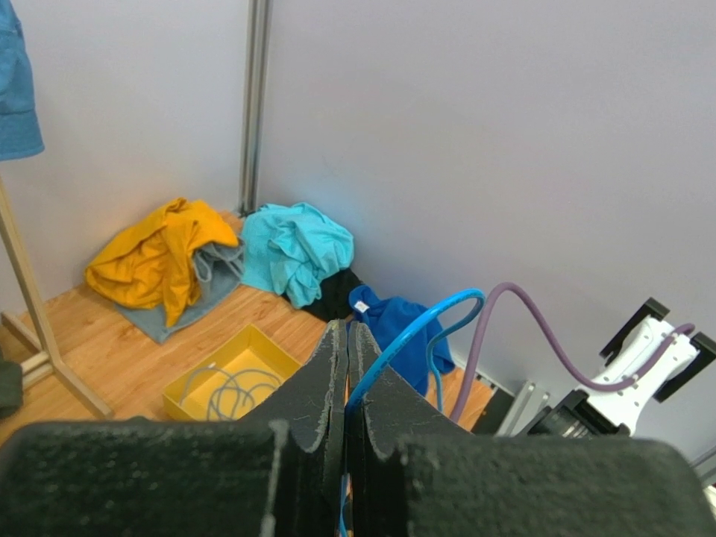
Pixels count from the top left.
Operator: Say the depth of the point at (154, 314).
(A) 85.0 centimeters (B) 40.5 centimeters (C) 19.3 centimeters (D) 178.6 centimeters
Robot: A
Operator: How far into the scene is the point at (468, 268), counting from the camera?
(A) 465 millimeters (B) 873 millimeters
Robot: B
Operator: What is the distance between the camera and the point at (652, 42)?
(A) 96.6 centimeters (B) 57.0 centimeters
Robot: B
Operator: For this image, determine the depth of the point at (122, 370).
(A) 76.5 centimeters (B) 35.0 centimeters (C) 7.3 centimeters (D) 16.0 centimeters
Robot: A
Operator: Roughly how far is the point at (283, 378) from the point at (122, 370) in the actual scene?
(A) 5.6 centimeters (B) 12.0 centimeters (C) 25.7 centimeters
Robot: C
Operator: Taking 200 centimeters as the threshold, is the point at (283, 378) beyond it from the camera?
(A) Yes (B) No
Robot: B
